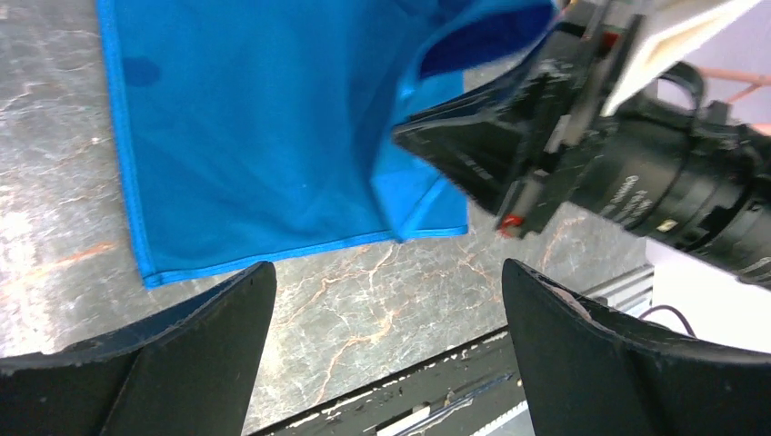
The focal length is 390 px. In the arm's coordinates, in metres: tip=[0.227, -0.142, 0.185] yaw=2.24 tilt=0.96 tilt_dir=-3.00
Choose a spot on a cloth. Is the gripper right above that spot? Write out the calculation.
Cloth: pixel (264, 88)
Going straight down, the gripper lands at: (250, 227)
Error right in the picture ~ 0.012 m
Error up in the picture ~ 0.101 m
Picture right, in the arm's axes = (cos(yaw), sin(yaw)) = (cos(2.24), sin(2.24)) = (-0.620, 0.784)
Picture up, in the arm's axes = (-sin(yaw), cos(yaw)) = (-0.784, -0.620)
Move = error right * picture right + error up * picture up = 0.012 * (-0.620, 0.784) + 0.101 * (-0.784, -0.620) = (-0.087, -0.053) m
Goal = tip + move = (0.227, -0.142) + (-0.087, -0.053) = (0.140, -0.195) m
Distance to move = sqrt((-0.087)**2 + (-0.053)**2) = 0.102 m
Lined up (within 0.02 m)? 0.102 >= 0.02, so no
